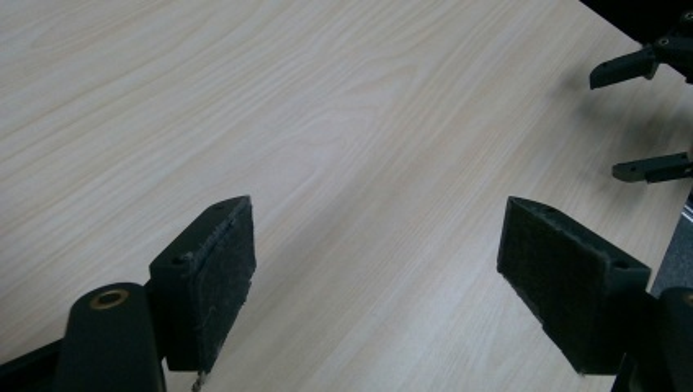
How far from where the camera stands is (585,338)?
6.8 centimetres

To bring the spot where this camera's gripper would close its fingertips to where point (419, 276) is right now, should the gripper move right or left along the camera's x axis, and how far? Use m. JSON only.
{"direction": "right", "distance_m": 0.036}

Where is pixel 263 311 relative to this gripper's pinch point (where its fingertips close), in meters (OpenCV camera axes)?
(-0.056, 0.057, 0.084)

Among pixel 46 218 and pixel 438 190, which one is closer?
pixel 46 218

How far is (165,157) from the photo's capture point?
220 millimetres

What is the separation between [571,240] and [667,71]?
1.333ft

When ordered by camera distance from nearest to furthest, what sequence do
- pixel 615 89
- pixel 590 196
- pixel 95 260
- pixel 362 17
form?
pixel 95 260 < pixel 590 196 < pixel 362 17 < pixel 615 89

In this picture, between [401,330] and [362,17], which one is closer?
[401,330]

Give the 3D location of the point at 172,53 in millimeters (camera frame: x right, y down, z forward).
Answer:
(-123, -101, 248)

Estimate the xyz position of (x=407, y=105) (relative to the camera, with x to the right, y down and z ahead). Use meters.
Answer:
(0.047, -0.070, 0.273)

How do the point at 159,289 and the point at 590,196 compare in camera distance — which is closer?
the point at 159,289

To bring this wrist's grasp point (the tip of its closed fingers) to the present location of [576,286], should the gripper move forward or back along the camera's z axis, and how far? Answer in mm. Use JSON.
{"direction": "back", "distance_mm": 43}

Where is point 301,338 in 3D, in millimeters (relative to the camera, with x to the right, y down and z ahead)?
(-25, 79, 196)

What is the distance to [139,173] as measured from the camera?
0.213 m

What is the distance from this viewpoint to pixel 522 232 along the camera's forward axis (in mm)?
88

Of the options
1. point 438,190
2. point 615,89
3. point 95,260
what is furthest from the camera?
point 615,89

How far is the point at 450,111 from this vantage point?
0.914 feet

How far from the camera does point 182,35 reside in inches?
10.05

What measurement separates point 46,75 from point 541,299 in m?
0.294

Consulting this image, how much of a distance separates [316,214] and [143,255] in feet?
0.330

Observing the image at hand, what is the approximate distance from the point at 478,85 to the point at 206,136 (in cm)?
21.7

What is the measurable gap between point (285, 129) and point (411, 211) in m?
0.102

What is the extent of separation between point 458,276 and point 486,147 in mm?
106

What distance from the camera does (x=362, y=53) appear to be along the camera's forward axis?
11.15 inches

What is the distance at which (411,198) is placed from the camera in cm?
24.2

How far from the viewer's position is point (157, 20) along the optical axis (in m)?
0.256

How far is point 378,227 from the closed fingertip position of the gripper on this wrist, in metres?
0.116
